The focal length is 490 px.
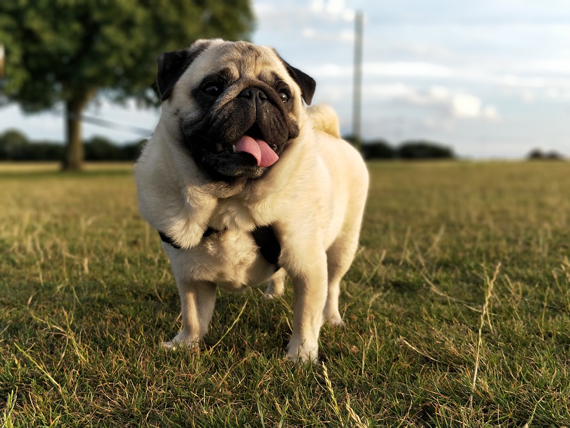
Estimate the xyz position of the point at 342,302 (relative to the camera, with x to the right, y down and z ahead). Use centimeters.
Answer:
(44, 68, 376)

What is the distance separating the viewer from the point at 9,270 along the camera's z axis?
443 centimetres

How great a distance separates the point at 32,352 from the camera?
2791 millimetres

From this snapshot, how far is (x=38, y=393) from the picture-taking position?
7.86ft

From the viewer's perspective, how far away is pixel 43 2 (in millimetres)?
18312

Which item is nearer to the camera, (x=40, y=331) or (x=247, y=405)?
(x=247, y=405)

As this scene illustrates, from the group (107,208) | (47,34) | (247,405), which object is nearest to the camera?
(247,405)

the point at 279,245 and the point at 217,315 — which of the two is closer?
the point at 279,245

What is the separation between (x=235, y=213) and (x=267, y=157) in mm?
368

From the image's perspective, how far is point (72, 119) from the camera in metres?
24.0

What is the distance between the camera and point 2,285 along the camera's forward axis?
3934 mm

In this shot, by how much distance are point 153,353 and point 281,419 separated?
0.96 meters

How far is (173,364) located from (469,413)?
5.01 ft

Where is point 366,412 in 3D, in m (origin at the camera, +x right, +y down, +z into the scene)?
(0.37, 0.91, 2.24)

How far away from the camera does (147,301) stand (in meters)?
3.68

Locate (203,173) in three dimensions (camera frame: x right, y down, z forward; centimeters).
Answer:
(-44, -22, 263)

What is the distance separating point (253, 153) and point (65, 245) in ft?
11.5

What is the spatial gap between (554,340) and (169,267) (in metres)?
3.08

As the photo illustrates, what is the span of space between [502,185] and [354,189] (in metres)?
12.3

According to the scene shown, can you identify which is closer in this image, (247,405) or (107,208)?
(247,405)

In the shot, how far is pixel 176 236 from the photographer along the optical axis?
2.70m

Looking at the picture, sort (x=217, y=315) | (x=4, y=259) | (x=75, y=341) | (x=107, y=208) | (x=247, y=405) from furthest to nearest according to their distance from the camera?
(x=107, y=208)
(x=4, y=259)
(x=217, y=315)
(x=75, y=341)
(x=247, y=405)

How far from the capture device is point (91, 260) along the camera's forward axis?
4746 mm
